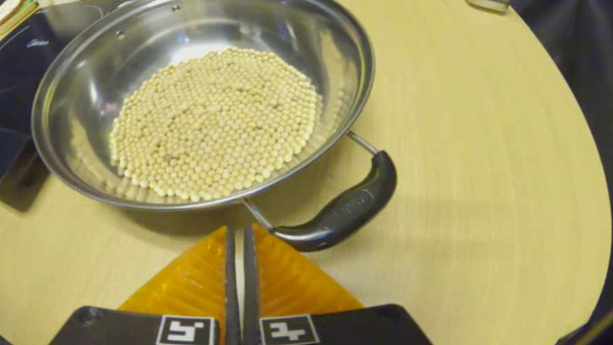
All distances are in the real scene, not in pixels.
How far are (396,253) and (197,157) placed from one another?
0.168m

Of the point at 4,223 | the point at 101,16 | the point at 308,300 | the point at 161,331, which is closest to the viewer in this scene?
the point at 161,331

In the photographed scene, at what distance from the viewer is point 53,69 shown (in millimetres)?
197

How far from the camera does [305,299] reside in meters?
0.101

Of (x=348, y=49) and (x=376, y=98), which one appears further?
(x=376, y=98)

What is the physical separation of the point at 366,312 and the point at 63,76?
0.299m

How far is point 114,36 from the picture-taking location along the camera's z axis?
0.247 m

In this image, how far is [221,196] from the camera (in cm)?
21.7

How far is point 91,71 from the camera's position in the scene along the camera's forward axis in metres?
0.235

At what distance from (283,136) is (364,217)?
116mm

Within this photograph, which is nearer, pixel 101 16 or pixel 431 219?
pixel 431 219

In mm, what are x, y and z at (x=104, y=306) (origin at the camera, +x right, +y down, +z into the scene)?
(-132, 119, 175)

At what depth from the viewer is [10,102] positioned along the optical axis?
207 mm

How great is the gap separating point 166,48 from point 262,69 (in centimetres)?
11.0

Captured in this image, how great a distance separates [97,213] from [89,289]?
2.88 inches

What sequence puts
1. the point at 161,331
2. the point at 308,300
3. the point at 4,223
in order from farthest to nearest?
the point at 4,223
the point at 308,300
the point at 161,331

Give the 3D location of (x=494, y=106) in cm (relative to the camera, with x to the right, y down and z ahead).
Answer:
(20.0, -6.2, 28.1)

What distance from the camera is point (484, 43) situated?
33.8 centimetres

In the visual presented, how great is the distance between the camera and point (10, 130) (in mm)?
191

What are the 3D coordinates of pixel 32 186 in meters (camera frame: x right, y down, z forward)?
(-0.251, 0.031, 0.216)

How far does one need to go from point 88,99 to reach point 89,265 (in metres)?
0.171

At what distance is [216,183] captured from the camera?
222mm

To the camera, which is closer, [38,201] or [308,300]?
[308,300]
